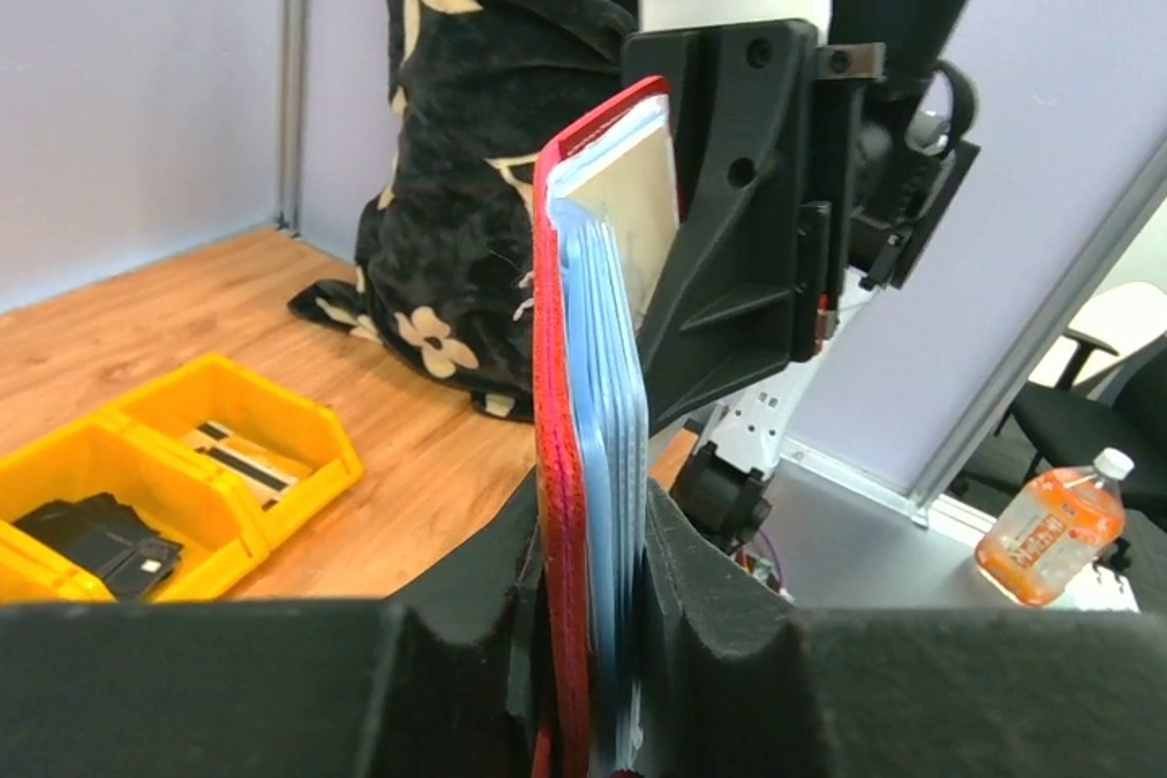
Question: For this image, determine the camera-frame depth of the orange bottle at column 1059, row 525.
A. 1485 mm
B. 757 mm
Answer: B. 757 mm

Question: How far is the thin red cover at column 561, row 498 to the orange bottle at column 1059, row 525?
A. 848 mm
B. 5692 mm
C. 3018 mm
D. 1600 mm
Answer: A. 848 mm

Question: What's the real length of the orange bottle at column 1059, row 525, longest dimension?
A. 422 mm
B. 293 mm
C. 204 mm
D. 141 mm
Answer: C. 204 mm

